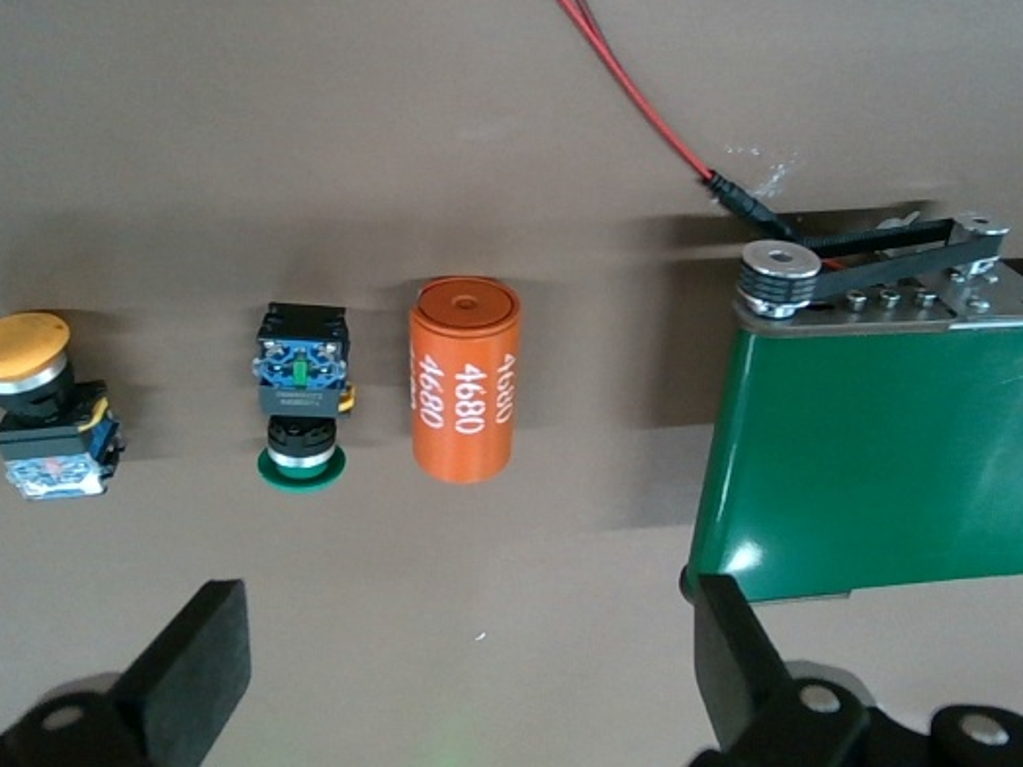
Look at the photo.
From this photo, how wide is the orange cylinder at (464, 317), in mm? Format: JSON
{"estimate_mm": 43}
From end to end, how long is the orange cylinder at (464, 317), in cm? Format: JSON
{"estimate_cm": 8.8}
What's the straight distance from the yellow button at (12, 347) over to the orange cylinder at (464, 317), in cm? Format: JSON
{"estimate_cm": 17.5}
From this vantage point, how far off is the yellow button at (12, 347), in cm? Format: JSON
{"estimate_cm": 29.1}
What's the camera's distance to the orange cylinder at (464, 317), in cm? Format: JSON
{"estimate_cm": 30.0}
